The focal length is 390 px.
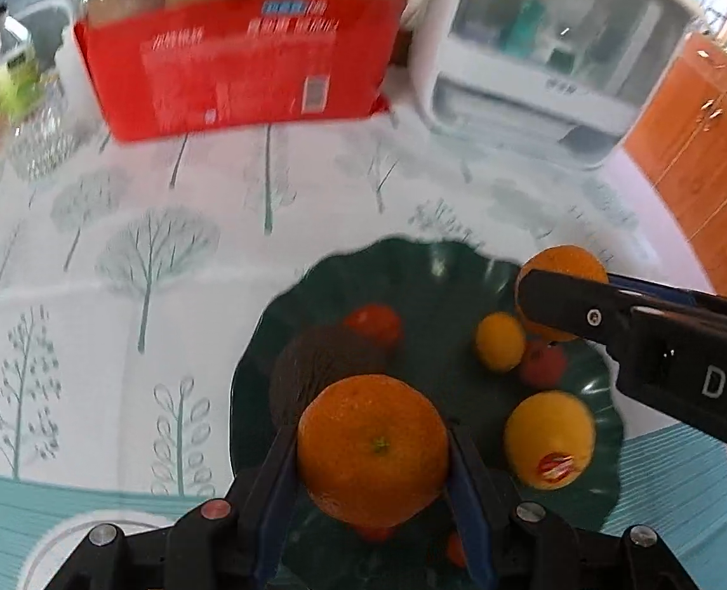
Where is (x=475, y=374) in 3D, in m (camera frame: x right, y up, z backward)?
(0.070, -0.049, -0.232)

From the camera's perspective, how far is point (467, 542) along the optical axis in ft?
0.249

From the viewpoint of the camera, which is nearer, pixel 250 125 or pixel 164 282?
pixel 164 282

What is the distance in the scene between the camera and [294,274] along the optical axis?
10.47 inches

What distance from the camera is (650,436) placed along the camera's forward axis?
0.232m

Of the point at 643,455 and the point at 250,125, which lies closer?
the point at 643,455

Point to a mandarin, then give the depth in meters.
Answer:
(373, 448), 0.094 meters

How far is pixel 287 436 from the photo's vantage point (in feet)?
0.349

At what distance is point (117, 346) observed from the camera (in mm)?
218

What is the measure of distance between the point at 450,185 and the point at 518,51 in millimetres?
156

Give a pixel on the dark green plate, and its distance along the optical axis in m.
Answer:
(608, 417), 0.212 m

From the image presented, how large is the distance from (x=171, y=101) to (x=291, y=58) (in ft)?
0.378

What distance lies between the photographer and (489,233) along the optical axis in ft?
1.037

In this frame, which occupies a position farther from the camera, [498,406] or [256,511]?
[498,406]

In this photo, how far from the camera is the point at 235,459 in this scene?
16.9 cm

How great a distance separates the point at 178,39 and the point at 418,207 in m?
0.251

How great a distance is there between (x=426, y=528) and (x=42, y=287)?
0.323 m

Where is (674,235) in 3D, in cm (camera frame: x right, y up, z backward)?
(40.5, 9.2, -39.0)

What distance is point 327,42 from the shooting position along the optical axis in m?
0.286
